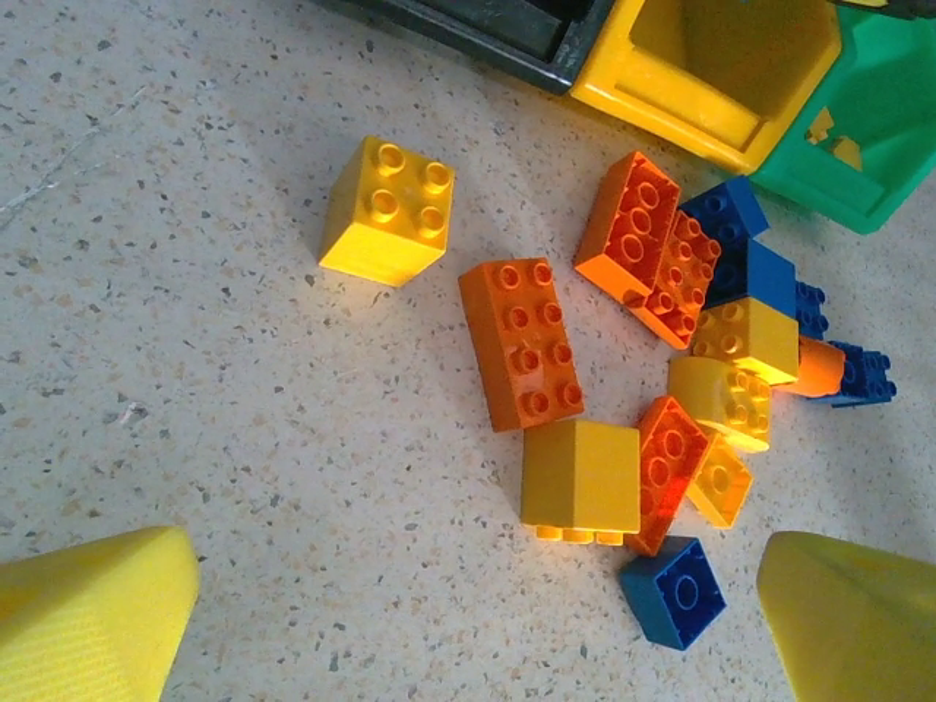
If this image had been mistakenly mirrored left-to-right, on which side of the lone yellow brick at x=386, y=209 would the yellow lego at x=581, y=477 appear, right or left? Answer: Left.
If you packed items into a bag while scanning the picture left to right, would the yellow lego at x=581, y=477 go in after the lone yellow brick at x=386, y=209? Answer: Yes.
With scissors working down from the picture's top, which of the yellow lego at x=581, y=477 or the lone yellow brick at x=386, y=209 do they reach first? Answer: The lone yellow brick.
